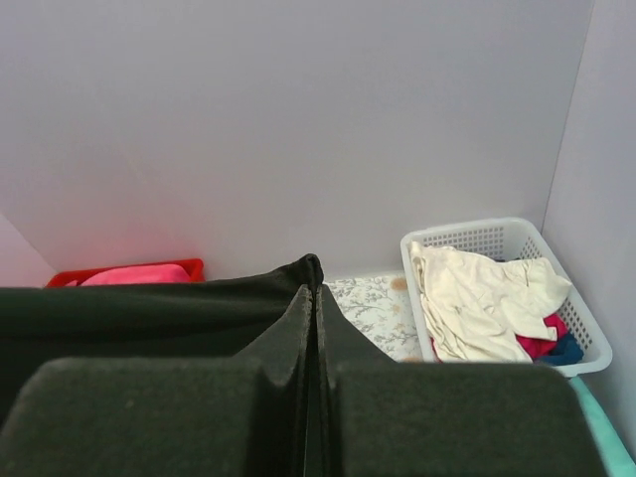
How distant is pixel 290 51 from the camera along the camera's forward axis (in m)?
0.615

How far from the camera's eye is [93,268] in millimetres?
1015

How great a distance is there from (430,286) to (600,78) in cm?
40.5

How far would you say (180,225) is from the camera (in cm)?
88.7

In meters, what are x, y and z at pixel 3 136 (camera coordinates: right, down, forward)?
(-0.626, -0.211, 0.767)

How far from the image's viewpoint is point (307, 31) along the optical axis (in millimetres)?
592

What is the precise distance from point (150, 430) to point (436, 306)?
2.298 ft

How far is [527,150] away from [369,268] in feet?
1.327

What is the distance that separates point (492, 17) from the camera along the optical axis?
558mm

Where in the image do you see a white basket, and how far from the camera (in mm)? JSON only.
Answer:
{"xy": [492, 239], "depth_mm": 807}

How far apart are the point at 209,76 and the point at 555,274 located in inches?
26.65

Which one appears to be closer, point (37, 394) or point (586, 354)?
point (37, 394)

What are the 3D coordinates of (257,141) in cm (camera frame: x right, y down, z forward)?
(-11.3, -18.9, 72.8)

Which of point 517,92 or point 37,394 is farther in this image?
point 517,92

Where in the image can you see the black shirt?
(150, 309)

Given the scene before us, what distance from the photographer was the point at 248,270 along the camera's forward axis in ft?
3.159

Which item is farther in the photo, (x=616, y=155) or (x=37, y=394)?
(x=616, y=155)

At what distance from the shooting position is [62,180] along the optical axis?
829mm

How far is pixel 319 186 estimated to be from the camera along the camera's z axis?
2.567 ft
